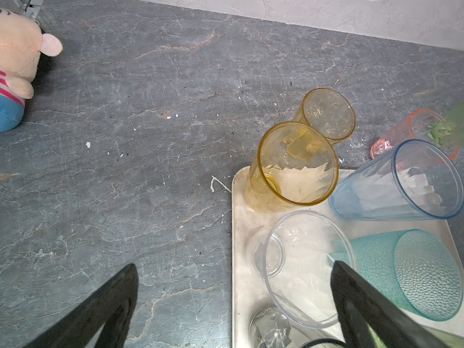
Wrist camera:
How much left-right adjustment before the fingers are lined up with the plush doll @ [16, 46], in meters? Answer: left by 0.303m
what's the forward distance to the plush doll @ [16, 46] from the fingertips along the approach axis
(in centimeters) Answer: 25.4cm
